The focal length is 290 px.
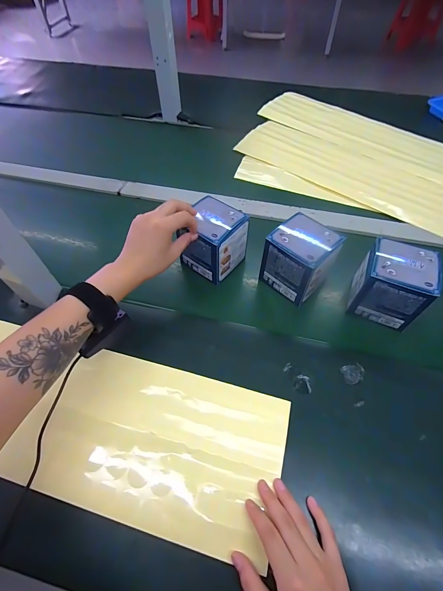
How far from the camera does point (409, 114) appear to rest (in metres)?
0.814

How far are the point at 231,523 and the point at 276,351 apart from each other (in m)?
0.290

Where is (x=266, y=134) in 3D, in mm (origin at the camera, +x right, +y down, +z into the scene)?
(110, -388, 707)

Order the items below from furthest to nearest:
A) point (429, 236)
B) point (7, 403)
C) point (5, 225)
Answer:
point (429, 236) → point (5, 225) → point (7, 403)

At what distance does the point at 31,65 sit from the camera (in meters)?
1.088

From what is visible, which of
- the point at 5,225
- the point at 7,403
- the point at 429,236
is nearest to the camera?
the point at 7,403

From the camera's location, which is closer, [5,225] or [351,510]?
[351,510]

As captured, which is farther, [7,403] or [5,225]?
[5,225]

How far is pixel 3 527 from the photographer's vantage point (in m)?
0.294

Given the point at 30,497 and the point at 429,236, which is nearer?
the point at 30,497

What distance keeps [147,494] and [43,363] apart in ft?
0.574

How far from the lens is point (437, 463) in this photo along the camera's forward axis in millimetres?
325

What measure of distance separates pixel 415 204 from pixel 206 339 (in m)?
0.496

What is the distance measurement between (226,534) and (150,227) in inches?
13.38

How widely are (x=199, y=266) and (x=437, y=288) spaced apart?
323 mm

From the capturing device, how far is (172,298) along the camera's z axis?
1.667 feet

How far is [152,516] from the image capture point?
301 millimetres

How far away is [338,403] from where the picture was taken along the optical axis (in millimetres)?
368

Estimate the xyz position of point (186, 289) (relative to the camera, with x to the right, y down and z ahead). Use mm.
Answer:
(-62, -11, 519)

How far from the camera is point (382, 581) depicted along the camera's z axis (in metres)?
0.267

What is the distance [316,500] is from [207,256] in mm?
322

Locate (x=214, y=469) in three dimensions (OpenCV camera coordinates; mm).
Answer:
(-7, 193, 324)

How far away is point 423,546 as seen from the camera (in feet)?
0.935
